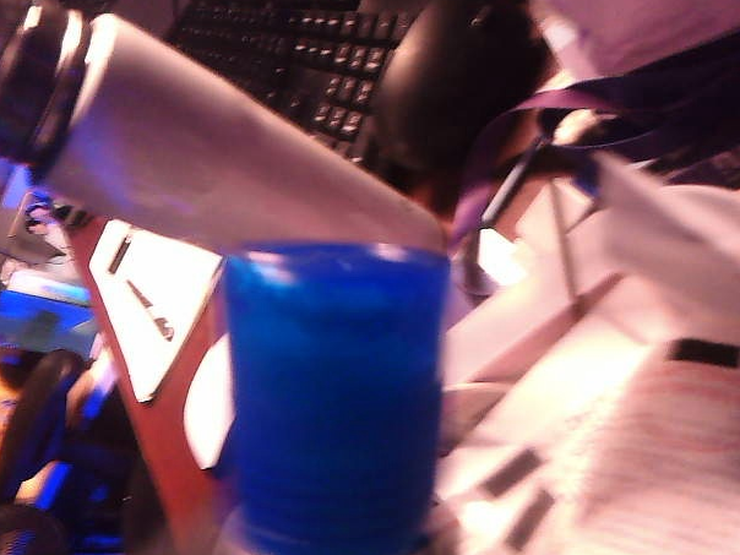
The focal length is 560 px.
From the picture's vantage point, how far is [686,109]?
0.212 meters

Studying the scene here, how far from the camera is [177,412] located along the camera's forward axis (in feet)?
1.472

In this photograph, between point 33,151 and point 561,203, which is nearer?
point 33,151

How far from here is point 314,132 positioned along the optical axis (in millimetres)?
384

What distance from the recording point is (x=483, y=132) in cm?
30.2

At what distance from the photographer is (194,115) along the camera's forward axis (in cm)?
20.2

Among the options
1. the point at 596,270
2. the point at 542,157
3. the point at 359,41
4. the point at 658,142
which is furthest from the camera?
the point at 359,41

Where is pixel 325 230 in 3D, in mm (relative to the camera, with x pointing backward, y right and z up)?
(-245, -20, 21)

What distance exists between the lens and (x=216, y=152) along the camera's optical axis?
0.683ft

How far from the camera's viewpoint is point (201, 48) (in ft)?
1.916

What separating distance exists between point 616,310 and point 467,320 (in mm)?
44

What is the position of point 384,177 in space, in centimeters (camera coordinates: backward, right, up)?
(-32.0, 0.8, 5.8)

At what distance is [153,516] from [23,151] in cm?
35.3

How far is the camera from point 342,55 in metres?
0.383

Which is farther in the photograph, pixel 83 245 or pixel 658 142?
pixel 83 245

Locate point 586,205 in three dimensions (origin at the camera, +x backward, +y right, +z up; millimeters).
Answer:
(-242, 94, 31)

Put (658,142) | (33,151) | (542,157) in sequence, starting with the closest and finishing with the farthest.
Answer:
(33,151)
(658,142)
(542,157)

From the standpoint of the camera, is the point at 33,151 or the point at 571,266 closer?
the point at 571,266

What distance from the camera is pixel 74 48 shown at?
0.181 meters

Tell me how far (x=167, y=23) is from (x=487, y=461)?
73.3 cm

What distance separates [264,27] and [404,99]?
0.257m

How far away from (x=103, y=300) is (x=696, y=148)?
59.9cm

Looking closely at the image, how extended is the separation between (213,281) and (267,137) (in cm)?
26.8
